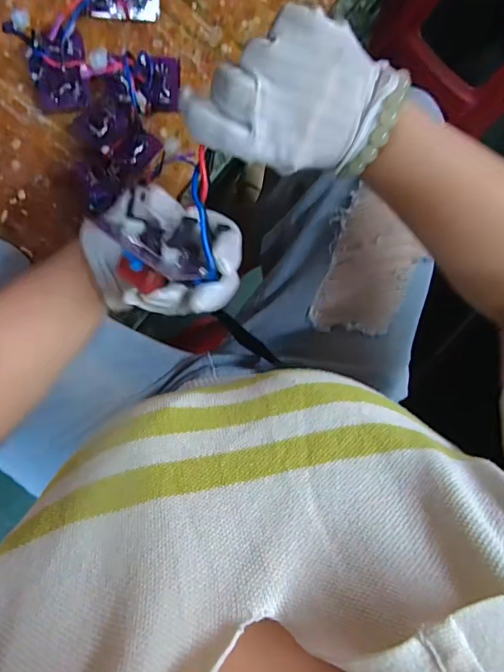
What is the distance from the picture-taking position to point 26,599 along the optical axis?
17.6cm

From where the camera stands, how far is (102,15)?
626mm

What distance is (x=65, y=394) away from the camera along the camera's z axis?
0.425m

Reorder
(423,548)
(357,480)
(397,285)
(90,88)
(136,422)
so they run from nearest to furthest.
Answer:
(423,548), (357,480), (136,422), (397,285), (90,88)

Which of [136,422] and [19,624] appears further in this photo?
[136,422]

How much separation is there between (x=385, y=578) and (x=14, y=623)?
5.83 inches

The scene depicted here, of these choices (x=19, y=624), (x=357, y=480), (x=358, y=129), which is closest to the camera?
(x=19, y=624)

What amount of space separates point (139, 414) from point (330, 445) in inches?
4.28

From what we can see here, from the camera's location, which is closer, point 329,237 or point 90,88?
point 329,237

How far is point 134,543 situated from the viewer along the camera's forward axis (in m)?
0.192

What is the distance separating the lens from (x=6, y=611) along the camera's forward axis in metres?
0.171

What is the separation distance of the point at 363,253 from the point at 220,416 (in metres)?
0.284

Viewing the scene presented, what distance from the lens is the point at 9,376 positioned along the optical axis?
32.0cm

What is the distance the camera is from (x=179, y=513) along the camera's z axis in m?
0.204

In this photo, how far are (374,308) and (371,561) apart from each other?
32.2cm

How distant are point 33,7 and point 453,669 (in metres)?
0.804

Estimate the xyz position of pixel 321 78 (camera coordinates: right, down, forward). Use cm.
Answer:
(4.0, -14.6, 27.0)

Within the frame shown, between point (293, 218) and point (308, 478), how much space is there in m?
0.354

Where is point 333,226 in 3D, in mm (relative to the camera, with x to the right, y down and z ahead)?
(85, -113, 483)

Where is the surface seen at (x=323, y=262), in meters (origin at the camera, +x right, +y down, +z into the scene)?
(0.077, -0.078, 0.491)

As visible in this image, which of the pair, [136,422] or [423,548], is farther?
[136,422]

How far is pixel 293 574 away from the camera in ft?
0.602

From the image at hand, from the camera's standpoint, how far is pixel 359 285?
47.5cm
